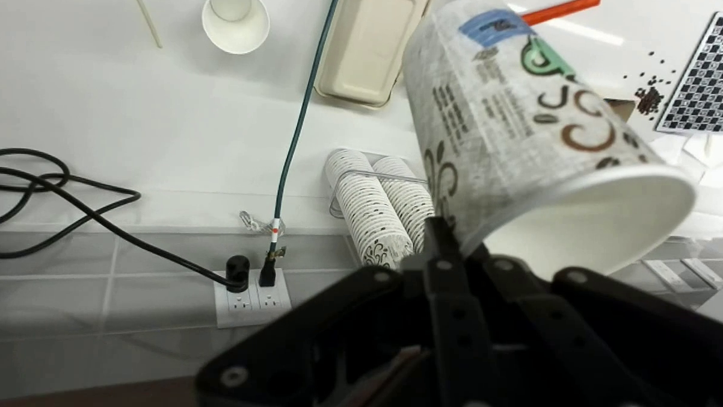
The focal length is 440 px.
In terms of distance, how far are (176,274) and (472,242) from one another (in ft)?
2.172

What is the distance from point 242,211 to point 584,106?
30.57 inches

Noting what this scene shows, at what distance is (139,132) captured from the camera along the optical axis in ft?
2.484

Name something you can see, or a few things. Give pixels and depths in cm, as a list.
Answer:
- paper cup (236, 23): 62.0 cm
- beige carton (371, 43): 70.5 cm

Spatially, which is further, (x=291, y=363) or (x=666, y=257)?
(x=666, y=257)

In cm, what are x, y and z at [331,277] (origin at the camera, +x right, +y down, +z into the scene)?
(-5.5, 13.5, 80.7)

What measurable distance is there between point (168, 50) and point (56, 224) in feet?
1.090

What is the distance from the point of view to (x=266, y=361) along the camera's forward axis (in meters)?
0.089

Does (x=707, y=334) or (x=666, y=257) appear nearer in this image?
(x=707, y=334)

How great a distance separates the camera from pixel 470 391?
0.073 metres

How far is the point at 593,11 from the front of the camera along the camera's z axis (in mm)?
884

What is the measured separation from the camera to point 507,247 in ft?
0.649

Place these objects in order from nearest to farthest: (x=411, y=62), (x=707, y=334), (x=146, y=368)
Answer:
(x=707, y=334)
(x=411, y=62)
(x=146, y=368)

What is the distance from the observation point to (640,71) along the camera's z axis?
1019 millimetres

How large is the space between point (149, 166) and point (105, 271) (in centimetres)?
21.3

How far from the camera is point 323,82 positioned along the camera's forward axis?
0.737 meters

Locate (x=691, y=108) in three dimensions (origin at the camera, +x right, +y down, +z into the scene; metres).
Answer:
(0.863, -0.248, 1.145)

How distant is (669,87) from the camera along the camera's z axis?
1075mm
